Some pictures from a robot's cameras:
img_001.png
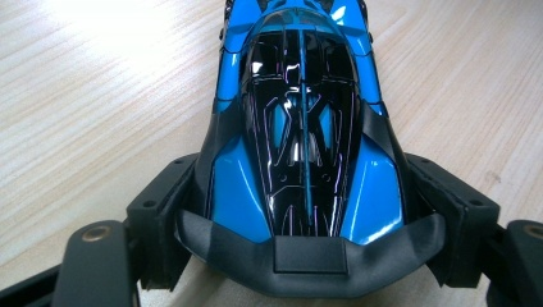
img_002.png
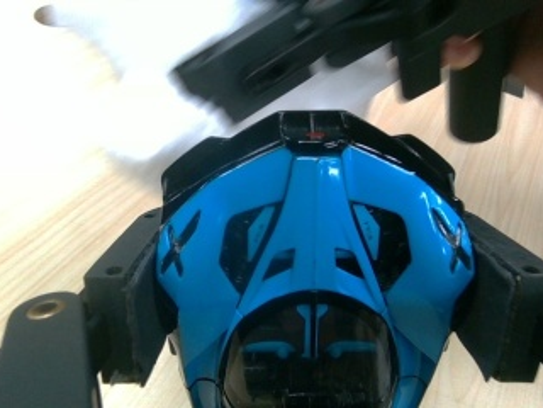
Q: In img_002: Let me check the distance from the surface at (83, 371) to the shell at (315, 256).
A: 39mm.
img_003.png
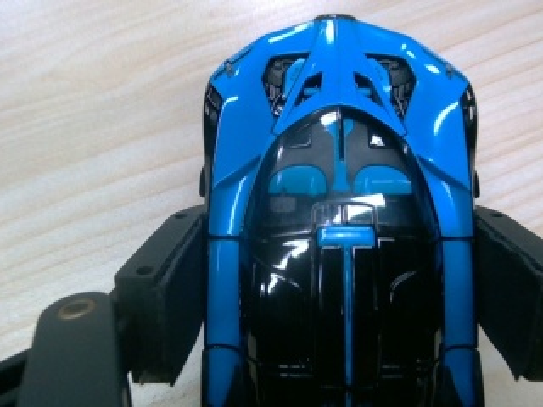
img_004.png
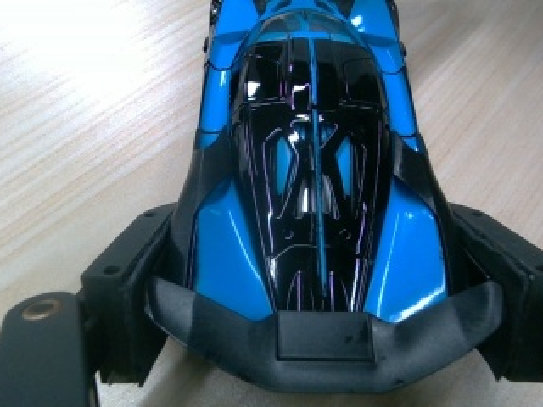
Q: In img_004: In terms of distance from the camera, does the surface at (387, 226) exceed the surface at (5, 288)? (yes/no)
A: No.
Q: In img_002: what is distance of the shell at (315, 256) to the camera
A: 63mm.
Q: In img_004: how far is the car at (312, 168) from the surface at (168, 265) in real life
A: 35mm.
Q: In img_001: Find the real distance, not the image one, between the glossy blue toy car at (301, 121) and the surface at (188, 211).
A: 38mm.
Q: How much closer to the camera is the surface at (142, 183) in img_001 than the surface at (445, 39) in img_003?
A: 37mm.
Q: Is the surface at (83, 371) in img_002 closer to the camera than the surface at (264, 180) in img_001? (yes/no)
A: Yes.
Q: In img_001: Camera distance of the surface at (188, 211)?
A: 65mm.
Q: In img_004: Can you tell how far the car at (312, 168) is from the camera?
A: 78mm.
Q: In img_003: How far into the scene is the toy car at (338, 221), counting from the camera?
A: 79mm.
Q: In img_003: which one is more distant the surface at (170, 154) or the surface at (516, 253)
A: The surface at (170, 154).
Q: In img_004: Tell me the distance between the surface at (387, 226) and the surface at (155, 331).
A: 51mm.
